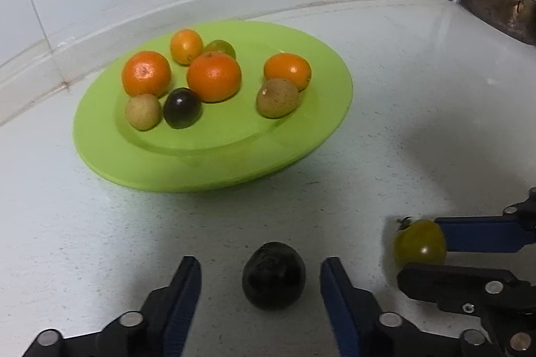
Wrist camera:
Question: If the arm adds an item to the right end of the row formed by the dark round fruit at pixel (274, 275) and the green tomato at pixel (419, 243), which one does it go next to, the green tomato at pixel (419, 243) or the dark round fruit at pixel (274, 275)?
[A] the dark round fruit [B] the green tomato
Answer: B

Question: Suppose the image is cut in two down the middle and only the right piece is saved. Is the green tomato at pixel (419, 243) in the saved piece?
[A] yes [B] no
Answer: A

